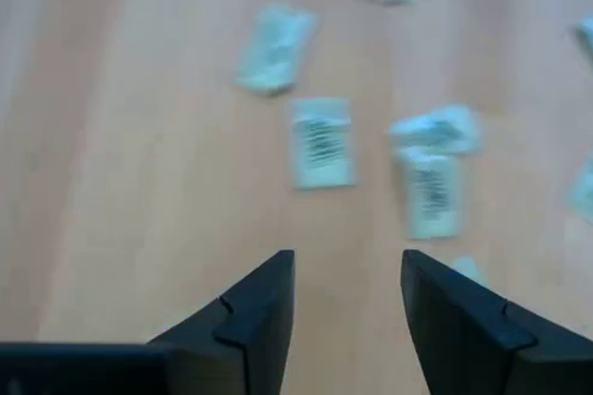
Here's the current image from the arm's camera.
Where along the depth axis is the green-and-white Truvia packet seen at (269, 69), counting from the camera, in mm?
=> About 260 mm.
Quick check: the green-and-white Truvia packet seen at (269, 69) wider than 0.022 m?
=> yep
